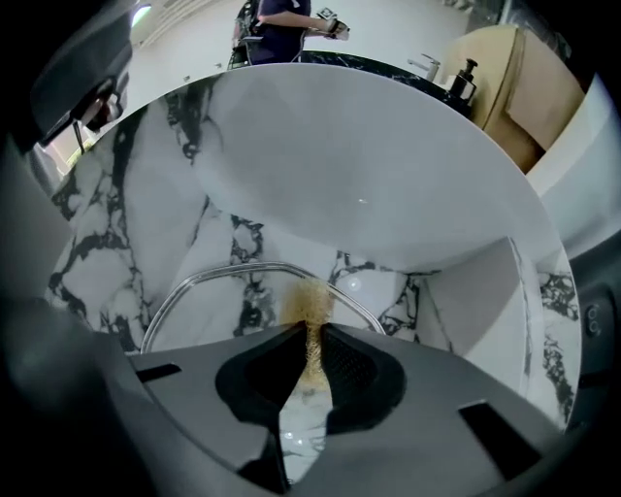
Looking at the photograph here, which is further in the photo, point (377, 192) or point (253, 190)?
point (253, 190)

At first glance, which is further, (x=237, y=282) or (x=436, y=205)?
(x=237, y=282)

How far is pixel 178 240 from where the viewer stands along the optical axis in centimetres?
14.2

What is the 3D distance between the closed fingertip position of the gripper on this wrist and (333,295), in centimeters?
6.6

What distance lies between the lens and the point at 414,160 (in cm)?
6.7

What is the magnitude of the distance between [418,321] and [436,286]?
0.051 metres

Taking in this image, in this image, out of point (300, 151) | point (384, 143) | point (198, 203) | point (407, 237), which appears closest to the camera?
point (384, 143)

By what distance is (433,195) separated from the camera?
8.0cm

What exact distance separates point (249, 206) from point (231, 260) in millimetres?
71

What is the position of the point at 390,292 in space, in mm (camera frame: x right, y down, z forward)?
(100, 54, 174)

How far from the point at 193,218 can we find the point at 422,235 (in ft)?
0.860

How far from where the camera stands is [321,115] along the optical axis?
2.47 inches

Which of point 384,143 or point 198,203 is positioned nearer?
point 384,143

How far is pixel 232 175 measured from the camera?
0.410ft

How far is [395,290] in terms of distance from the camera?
0.176 meters

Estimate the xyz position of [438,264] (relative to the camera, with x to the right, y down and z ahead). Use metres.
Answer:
(0.147, 0.016, 0.142)

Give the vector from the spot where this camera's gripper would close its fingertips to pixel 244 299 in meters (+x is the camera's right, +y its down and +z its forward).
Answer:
(-0.072, 0.002, 0.045)

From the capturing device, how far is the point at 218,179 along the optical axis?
0.135 m

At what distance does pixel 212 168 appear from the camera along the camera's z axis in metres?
0.122

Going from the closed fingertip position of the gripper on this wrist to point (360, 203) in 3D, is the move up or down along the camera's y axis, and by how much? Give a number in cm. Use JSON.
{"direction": "up", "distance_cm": 9.2}

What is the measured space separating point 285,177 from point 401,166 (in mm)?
86

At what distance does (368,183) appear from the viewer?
0.094 m

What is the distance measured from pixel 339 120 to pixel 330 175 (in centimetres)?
3.8

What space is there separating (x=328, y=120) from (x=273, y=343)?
127mm

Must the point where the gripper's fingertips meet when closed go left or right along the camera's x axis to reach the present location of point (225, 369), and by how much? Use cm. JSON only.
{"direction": "left", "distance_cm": 2.7}

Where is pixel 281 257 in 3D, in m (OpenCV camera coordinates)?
(-0.040, 0.008, 0.177)

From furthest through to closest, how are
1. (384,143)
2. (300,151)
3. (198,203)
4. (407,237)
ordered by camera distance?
(198,203), (407,237), (300,151), (384,143)
